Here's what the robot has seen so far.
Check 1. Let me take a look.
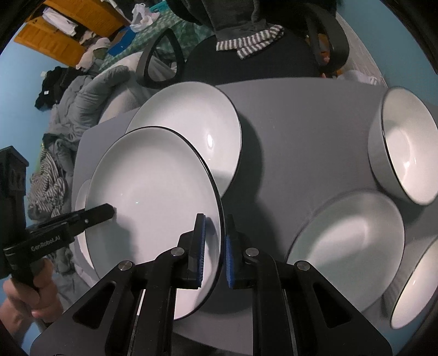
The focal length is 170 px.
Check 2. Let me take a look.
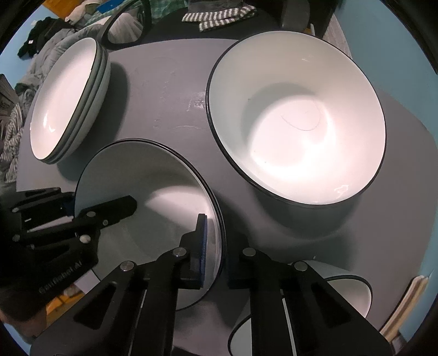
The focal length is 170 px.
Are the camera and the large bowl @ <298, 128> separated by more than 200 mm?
No
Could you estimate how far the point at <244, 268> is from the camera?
About 71 mm
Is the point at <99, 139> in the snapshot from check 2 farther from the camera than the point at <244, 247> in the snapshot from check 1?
Yes
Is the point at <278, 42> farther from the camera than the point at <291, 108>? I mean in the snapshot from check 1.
Yes
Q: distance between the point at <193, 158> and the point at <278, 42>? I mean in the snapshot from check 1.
About 580 mm
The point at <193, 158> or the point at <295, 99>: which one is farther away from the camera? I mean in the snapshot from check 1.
The point at <295, 99>
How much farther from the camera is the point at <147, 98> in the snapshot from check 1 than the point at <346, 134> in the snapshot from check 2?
767 mm
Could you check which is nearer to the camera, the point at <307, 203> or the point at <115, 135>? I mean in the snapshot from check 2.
The point at <307, 203>
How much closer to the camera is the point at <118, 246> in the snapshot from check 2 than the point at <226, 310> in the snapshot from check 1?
42 mm
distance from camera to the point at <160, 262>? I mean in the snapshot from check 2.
About 71 mm
